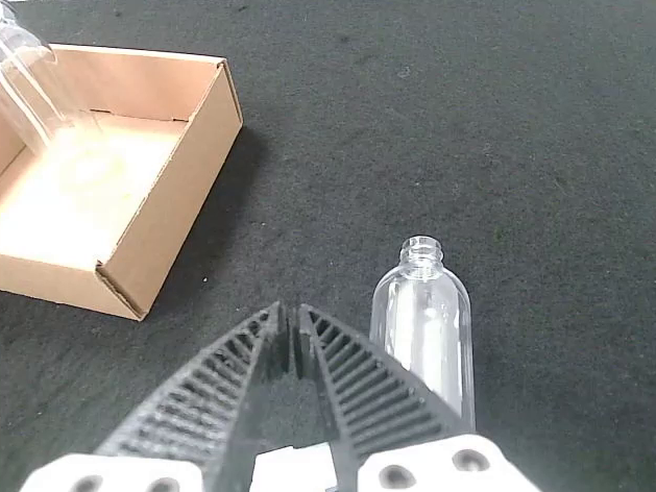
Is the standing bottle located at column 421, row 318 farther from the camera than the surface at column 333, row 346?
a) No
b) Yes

b) Yes

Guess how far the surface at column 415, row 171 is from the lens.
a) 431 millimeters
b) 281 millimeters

b) 281 millimeters

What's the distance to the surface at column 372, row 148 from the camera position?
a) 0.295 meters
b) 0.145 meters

a) 0.295 meters

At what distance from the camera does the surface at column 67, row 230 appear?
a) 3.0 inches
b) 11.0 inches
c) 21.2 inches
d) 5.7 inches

b) 11.0 inches

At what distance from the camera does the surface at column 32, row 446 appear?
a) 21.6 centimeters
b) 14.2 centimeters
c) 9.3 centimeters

a) 21.6 centimeters

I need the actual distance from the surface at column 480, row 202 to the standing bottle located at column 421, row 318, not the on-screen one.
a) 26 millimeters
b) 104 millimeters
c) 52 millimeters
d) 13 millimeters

b) 104 millimeters

